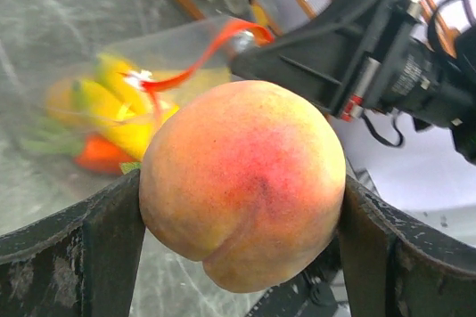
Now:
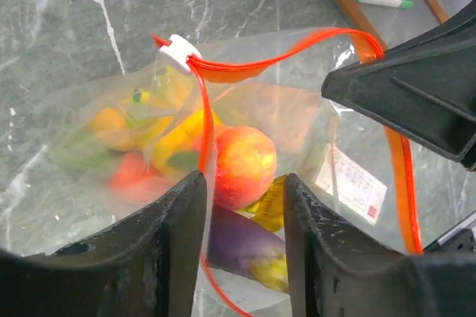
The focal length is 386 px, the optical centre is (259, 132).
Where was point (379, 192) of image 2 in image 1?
hidden
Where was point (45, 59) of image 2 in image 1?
out of view
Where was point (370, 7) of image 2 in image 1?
hidden
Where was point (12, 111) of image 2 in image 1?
out of view
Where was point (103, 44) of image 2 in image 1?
[3, 80]
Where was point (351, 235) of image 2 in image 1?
on the gripper
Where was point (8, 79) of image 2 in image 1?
out of view
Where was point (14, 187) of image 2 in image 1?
out of view
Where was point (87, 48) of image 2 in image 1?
out of view
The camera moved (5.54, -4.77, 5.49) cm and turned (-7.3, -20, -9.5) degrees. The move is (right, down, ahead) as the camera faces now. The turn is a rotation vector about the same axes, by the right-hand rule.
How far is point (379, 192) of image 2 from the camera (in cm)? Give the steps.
Same point in image 1: hidden, so can't triangulate
Estimated depth ≈ 49.3 cm
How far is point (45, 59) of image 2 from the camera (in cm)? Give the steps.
Same point in image 1: out of view, so can't triangulate
Estimated depth ≈ 34.2 cm
